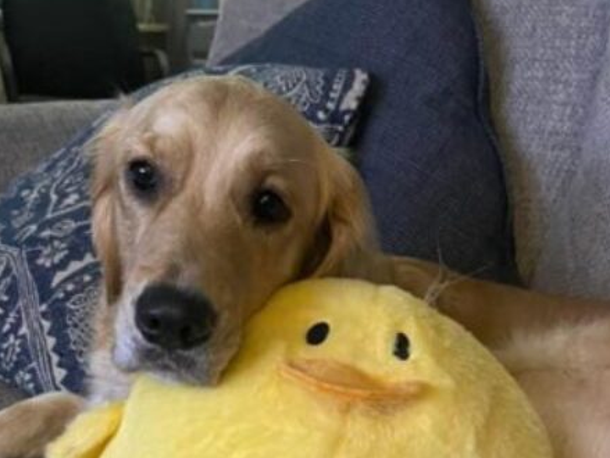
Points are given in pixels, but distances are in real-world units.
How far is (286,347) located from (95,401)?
0.48m

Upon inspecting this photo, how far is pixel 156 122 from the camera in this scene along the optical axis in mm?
1015

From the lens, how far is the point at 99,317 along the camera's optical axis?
1.20 m

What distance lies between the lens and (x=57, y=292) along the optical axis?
1271mm

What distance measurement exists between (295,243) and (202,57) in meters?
3.26

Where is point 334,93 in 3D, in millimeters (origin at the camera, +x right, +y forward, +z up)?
(44, 1381, 204)

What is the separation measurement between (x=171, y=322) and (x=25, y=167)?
3.39 feet

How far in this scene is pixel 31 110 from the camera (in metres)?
1.83

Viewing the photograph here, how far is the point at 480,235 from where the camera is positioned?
4.17ft

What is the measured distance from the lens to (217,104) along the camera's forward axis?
39.4 inches

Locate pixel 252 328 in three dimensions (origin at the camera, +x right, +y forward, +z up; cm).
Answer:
(-5, 81, -9)

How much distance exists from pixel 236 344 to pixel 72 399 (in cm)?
45

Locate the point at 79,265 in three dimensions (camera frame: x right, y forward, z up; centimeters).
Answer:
(-31, 129, -5)

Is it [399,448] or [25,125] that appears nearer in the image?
[399,448]

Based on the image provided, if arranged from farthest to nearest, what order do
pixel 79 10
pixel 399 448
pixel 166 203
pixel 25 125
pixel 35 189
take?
pixel 79 10, pixel 25 125, pixel 35 189, pixel 166 203, pixel 399 448

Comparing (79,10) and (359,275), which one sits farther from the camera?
(79,10)

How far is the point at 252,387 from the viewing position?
27.7 inches

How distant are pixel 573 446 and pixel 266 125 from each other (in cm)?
46

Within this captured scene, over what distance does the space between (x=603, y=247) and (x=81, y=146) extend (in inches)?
32.5

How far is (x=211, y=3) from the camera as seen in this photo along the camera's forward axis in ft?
14.3

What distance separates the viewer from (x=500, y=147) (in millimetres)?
1321

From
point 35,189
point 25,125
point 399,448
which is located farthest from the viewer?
point 25,125

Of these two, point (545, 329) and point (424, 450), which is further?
point (545, 329)
